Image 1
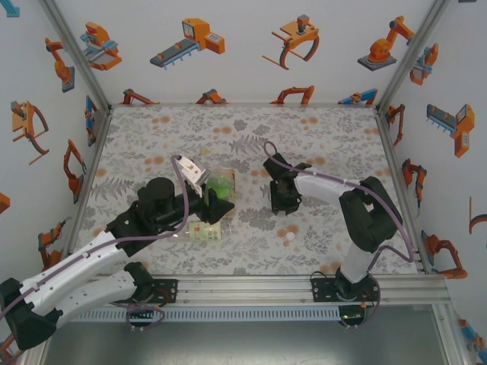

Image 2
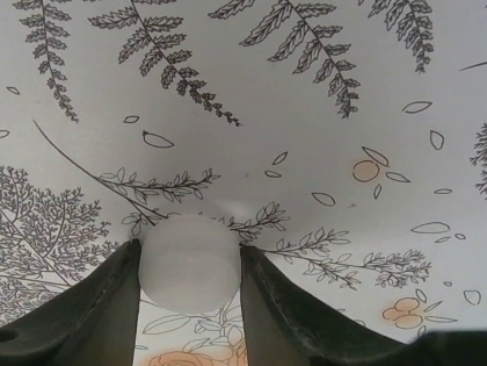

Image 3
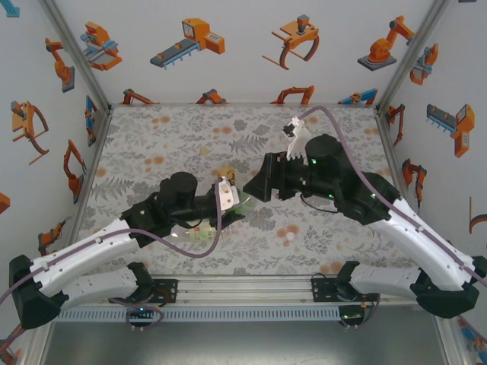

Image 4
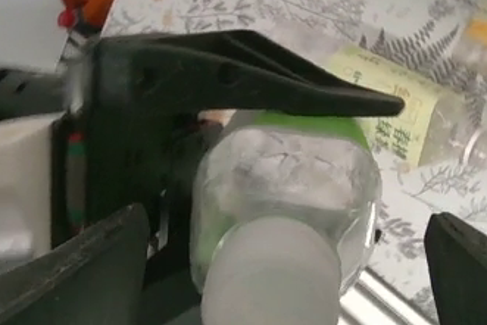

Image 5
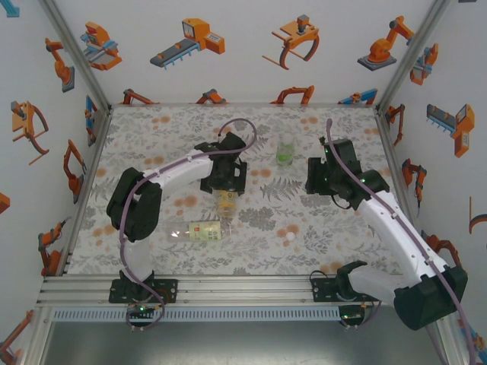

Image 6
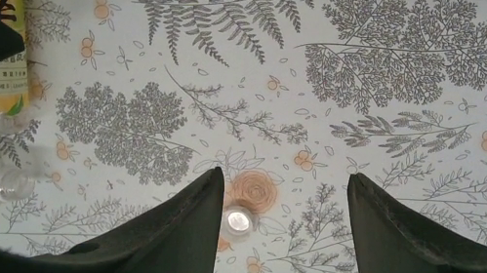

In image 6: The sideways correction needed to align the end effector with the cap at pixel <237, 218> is 44 mm left.
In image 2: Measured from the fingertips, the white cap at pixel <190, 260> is 15 mm away.
